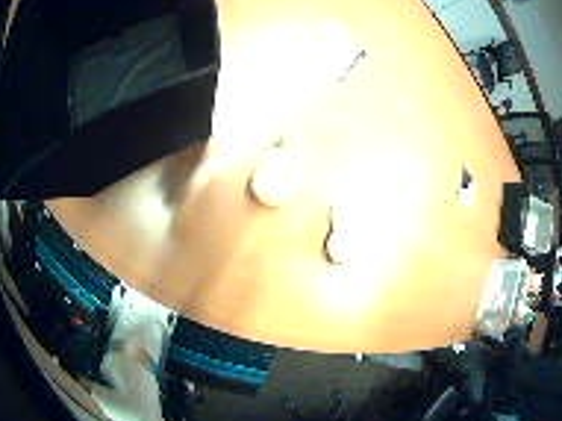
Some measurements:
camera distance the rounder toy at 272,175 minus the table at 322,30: -6.1 centimeters
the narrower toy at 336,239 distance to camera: 45.0 centimeters
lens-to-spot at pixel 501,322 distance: 67.6 centimeters
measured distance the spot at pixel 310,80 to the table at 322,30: 16.5 centimeters
